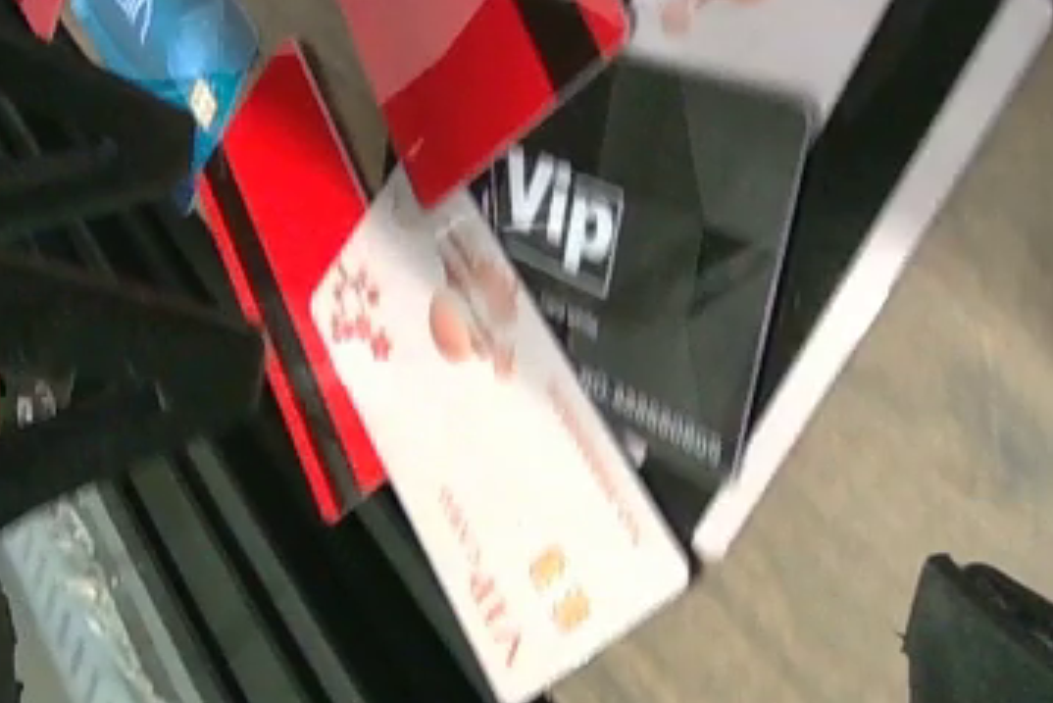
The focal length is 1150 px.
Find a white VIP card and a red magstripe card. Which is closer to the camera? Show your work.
White VIP card: pixel (548, 545), depth ≈ 18.3 cm
Red magstripe card: pixel (280, 192), depth ≈ 23.8 cm
Depths: 18.3 < 23.8
Answer: white VIP card
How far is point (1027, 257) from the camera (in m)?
0.124
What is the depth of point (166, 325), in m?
0.150
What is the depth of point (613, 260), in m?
0.168
